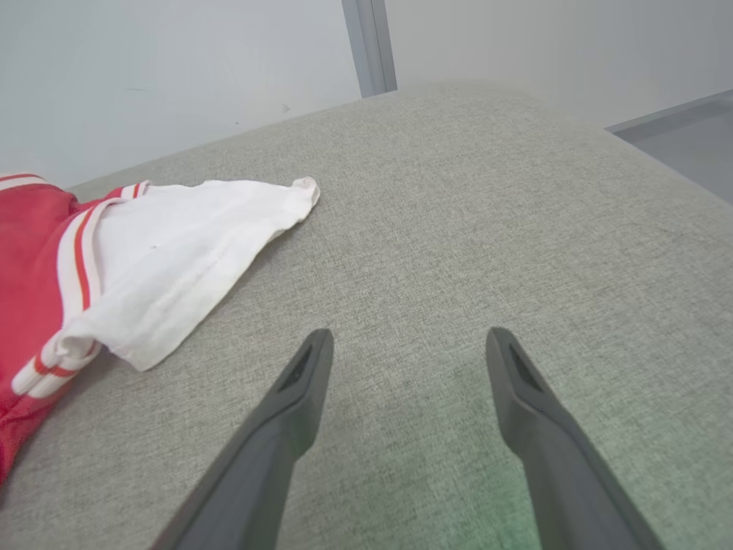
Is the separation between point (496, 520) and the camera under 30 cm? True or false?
true
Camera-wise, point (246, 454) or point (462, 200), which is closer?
point (246, 454)
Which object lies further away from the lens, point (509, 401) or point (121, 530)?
point (121, 530)
